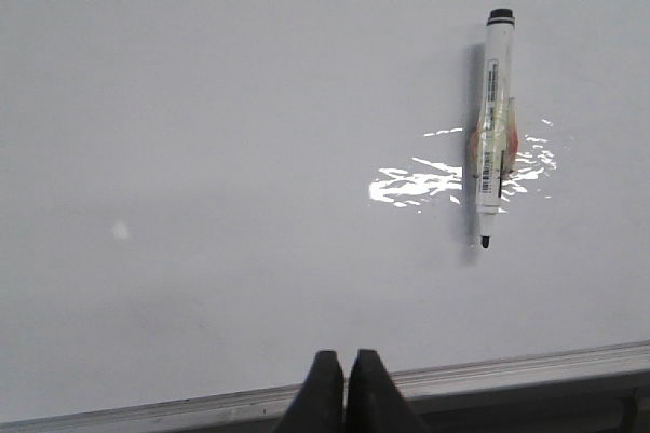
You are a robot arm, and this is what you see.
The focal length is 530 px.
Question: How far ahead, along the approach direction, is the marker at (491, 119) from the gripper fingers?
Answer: Around 0.212 metres to go.

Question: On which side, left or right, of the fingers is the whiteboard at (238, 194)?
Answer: Easy: left.

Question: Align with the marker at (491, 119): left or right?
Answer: Right.

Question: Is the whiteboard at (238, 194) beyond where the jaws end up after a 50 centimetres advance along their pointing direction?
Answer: no

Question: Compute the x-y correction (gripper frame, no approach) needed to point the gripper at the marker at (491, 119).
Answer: It's 0.087 metres to the right and 0.028 metres up.

